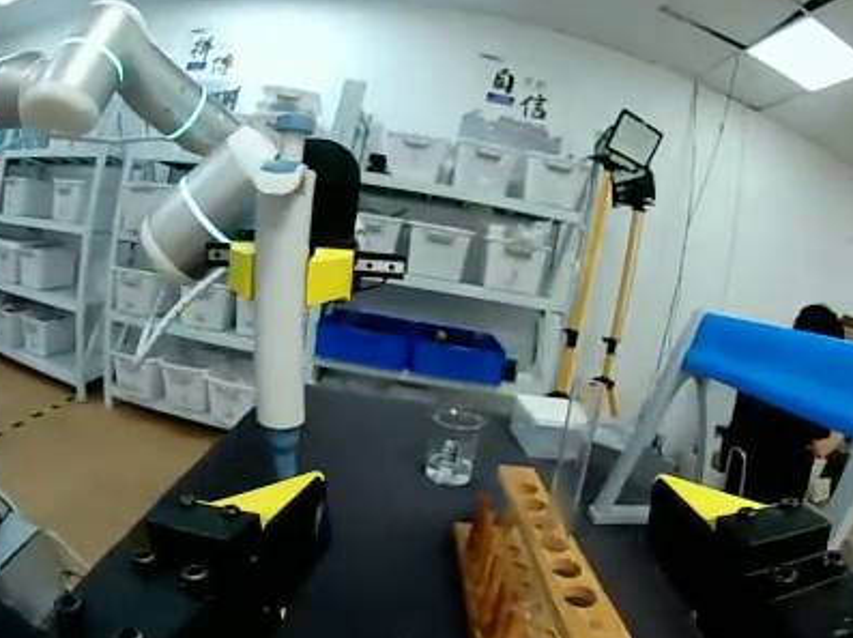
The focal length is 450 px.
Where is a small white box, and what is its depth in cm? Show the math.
Pixel: (437, 254)
Edge pixels: (411, 247), (464, 256)
Size in the image = √((464 - 411)² + (256 - 247)²) = 54 px
Physical size ≈ 23.7 cm
Distance from the camera = focal length × physical size / size in the image = 450 × 23.7 / 54 = 197.5 cm
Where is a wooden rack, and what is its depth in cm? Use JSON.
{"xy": [529, 572], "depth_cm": 27.8}
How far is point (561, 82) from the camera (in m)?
2.460
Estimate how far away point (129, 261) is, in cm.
208.8
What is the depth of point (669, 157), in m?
2.605
